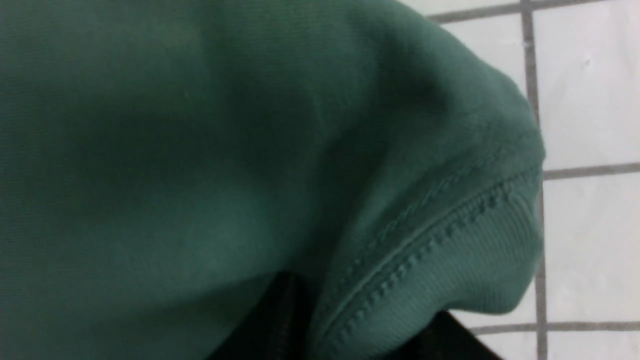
- what depth is the point at column 351, row 28 at
- The point at column 351, row 28 has a depth from the camera of 101 millimetres.
- what depth is the point at column 274, row 324 at
- The point at column 274, row 324 has a depth from the camera of 88 millimetres.
- what depth is the point at column 246, row 80 at
- The point at column 246, row 80 has a depth from the camera of 104 millimetres.
- what depth is the point at column 255, row 275 at
- The point at column 255, row 275 has a depth from the camera of 114 millimetres.
- what depth is the point at column 173, row 211 at
- The point at column 173, row 211 has a depth from the camera of 113 millimetres.
- what depth is the point at column 207, row 180 at
- The point at column 207, row 180 has a depth from the camera of 111 millimetres.
- From this vantage point, how far off is the point at column 468, row 126?
- Along the camera's viewing axis, the point at column 468, row 126 is 93 millimetres out.
- Please give distance of the point at column 468, row 126 from the point at column 173, row 211.
- The Euclidean distance from the point at column 468, row 126 to the point at column 173, row 211 measures 72 millimetres.
